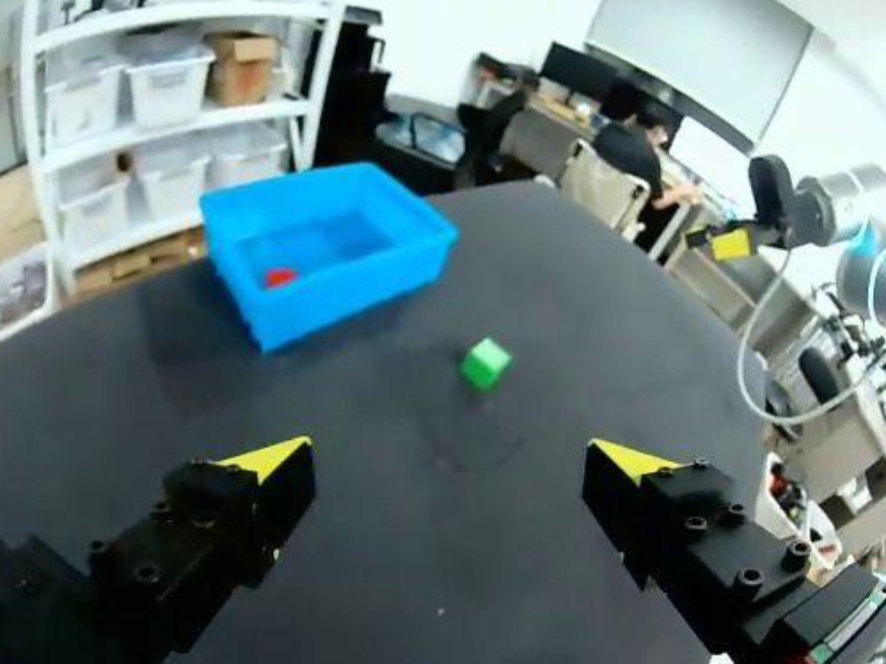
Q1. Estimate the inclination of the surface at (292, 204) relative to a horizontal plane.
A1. 86 degrees

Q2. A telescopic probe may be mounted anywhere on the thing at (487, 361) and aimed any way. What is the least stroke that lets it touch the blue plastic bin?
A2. 3.7 in

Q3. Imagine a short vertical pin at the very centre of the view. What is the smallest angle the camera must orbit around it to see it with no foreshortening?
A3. 44 degrees

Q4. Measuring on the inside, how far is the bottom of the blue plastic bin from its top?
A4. 2.7 in

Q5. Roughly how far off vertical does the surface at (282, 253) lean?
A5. 87 degrees

